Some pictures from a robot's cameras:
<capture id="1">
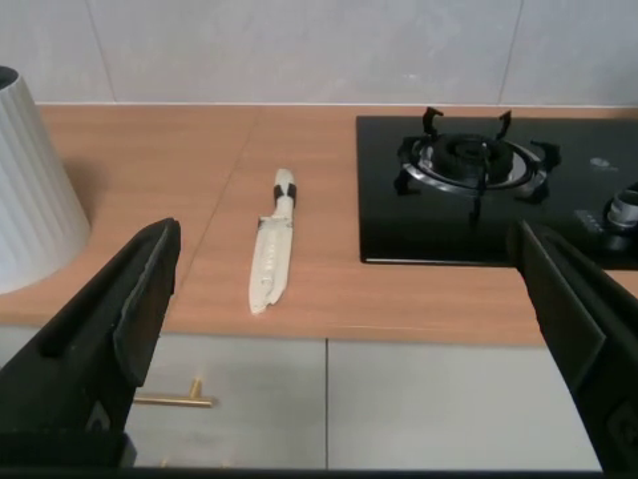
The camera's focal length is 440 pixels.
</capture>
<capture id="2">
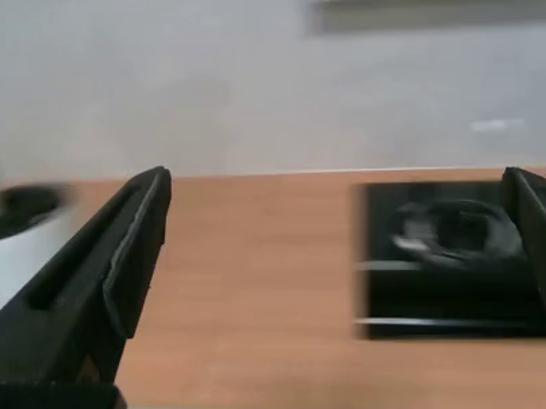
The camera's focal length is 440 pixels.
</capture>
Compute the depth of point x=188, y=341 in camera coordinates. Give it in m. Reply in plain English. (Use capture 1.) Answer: Roughly 0.437 meters from the viewpoint.
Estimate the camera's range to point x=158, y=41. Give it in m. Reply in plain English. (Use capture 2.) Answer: It's 0.864 meters away.
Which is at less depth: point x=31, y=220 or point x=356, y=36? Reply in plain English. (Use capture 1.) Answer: Point x=31, y=220, I think.
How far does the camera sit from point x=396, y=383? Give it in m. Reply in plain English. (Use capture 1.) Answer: I'd say 0.488 meters.
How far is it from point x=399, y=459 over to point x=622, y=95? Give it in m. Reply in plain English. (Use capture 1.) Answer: Around 0.797 meters, point to point.
